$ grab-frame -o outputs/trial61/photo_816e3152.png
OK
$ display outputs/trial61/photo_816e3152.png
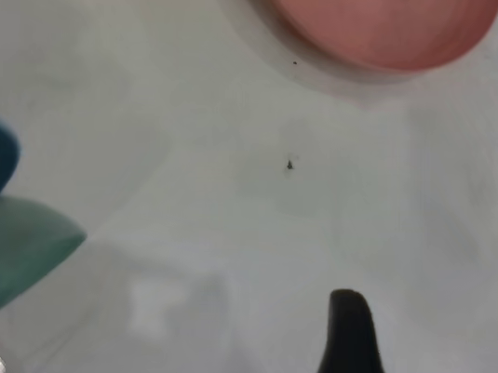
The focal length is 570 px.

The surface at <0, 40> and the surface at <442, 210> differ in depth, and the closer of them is the surface at <0, 40>.
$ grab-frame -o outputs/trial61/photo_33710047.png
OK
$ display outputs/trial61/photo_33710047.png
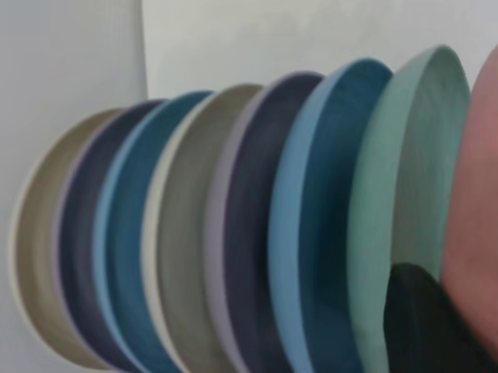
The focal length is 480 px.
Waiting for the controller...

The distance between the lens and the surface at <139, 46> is 51.7 cm.
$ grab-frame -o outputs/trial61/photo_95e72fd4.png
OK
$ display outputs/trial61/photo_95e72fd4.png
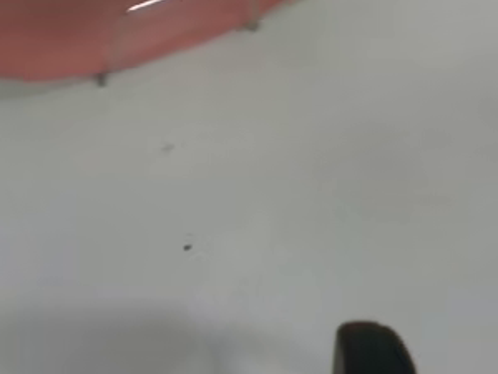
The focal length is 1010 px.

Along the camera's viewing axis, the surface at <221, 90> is 51.9 cm out.
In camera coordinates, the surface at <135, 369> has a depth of 50.0 cm.
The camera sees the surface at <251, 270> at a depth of 51.1 cm.
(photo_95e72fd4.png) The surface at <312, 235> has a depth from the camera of 51.6 cm.
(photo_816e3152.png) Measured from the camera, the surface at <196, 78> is 34.4 cm away.
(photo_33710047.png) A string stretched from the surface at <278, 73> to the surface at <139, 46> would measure 18.1 cm.
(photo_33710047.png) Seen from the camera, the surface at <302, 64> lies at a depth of 41.1 cm.
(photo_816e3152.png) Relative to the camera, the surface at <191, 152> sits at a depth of 33.7 cm.
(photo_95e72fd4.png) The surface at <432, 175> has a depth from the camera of 52.6 cm.
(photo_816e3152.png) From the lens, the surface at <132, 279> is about 31.3 cm away.
